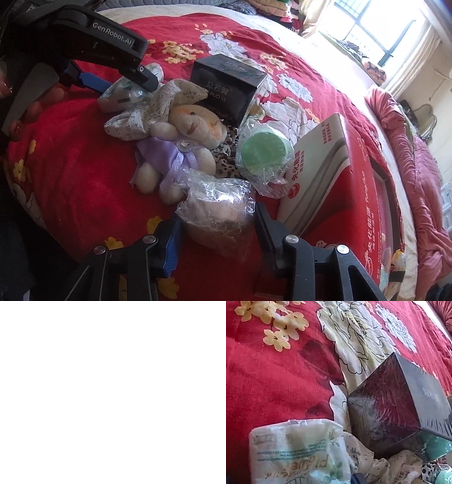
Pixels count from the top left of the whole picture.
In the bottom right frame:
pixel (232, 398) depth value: 11.0 cm
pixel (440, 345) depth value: 53.2 cm
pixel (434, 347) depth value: 50.2 cm
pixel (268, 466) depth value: 9.4 cm
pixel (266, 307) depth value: 17.1 cm
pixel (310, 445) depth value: 10.3 cm
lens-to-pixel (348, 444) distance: 14.0 cm
